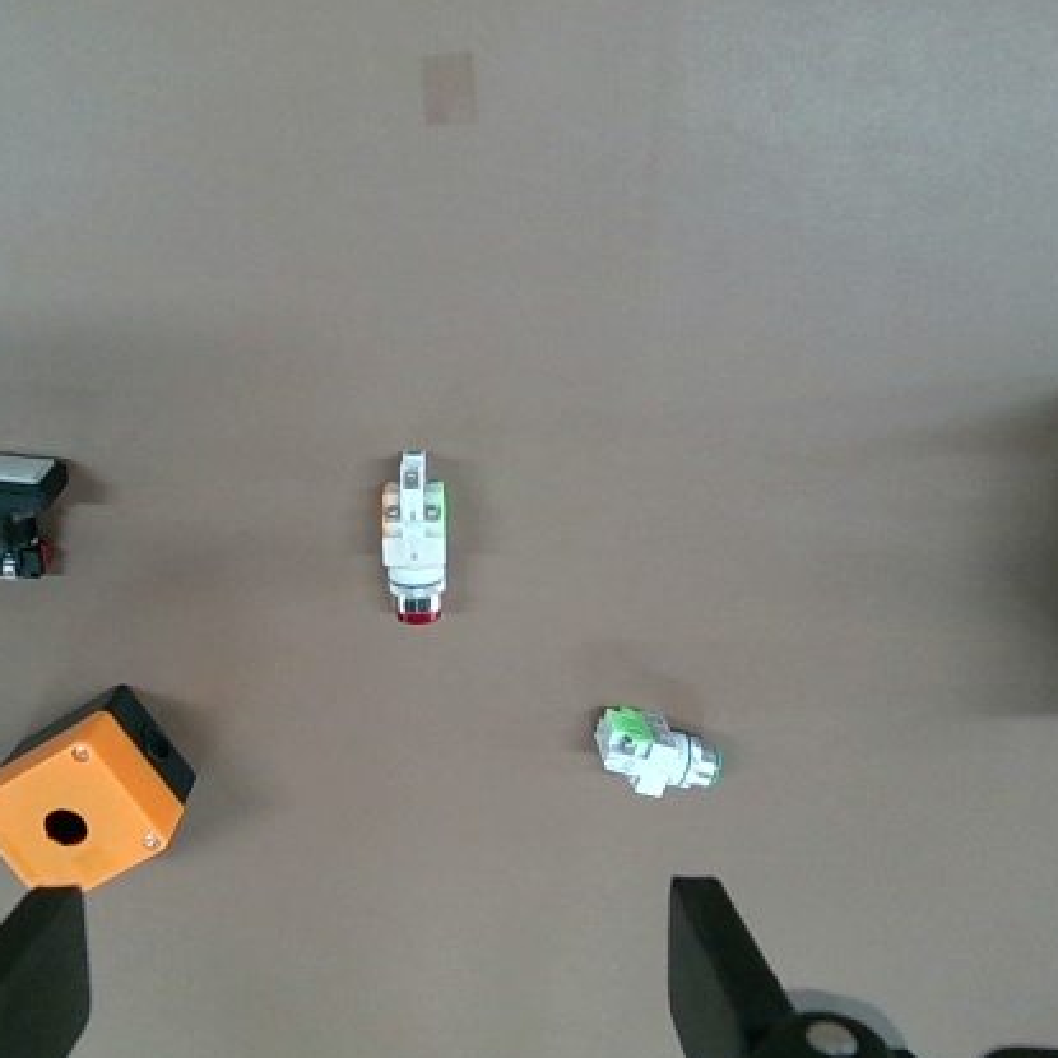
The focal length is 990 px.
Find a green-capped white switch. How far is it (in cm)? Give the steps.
Pixel: (653, 753)
Endpoints: (594, 727), (710, 785)
Span in the image = sqrt((710 - 594)^2 + (785 - 727)^2) = 130 px
Actual span: about 6.8 cm
Depth = focal length * actual span / span in the image = 990 * 6.8 / 130 = 51.8 cm
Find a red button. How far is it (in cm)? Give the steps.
Pixel: (414, 541)
Endpoints: (414, 452), (414, 623)
Span in the image = 623 - 452 = 171 px
Actual span: about 8.5 cm
Depth = focal length * actual span / span in the image = 990 * 8.5 / 171 = 49.2 cm
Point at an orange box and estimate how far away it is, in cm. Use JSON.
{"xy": [80, 789], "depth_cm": 48.3}
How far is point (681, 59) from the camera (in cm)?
44.0
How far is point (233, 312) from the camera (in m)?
0.475
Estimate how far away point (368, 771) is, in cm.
55.3
